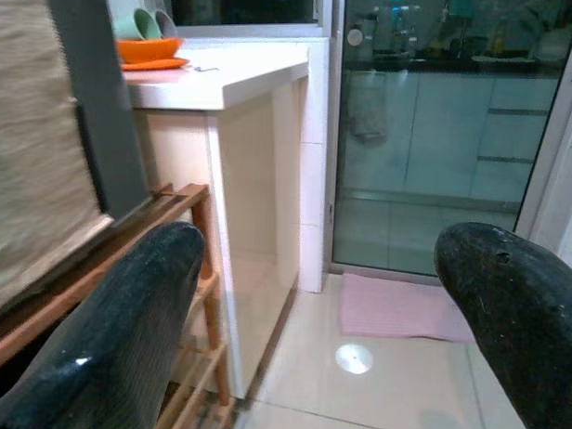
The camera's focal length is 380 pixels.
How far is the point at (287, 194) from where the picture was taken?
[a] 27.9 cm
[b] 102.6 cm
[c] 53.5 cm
b

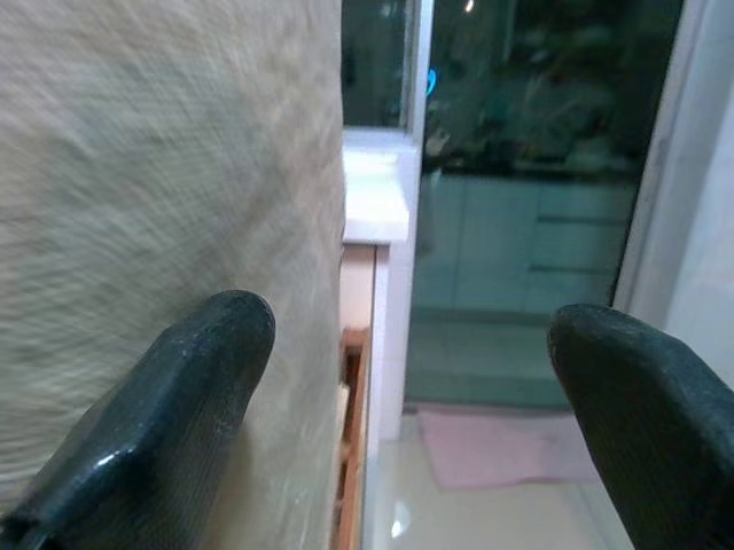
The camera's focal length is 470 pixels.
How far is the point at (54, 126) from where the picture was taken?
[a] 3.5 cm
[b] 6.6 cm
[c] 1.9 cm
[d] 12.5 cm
b

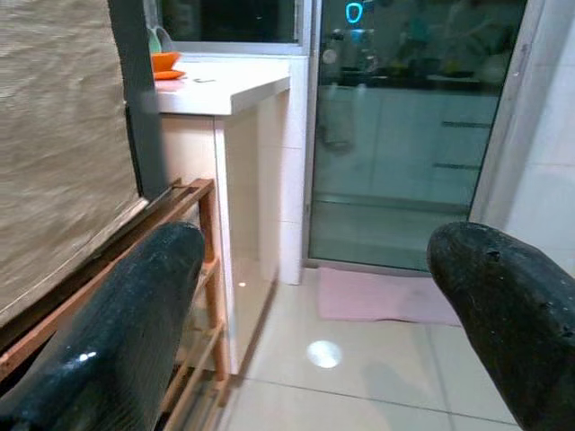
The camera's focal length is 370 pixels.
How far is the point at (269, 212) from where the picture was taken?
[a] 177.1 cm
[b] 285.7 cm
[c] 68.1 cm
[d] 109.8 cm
d

